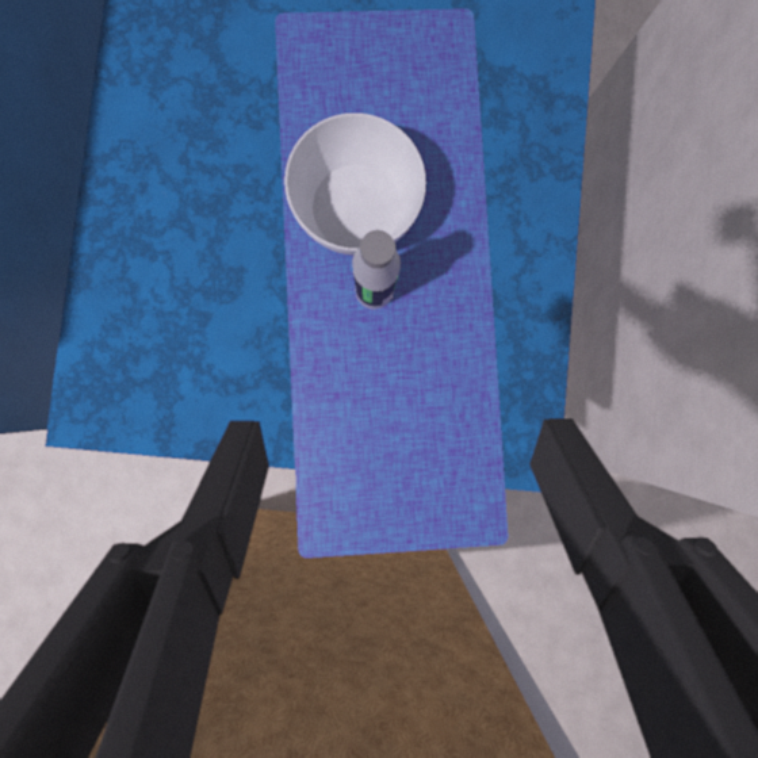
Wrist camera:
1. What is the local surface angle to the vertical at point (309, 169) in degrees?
22
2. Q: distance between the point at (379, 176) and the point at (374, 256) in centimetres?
20.3
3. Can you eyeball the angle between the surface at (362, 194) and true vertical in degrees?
90
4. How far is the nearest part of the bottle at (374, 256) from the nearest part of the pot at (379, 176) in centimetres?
0.5
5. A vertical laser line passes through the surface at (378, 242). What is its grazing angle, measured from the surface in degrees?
90
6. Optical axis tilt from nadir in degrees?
3
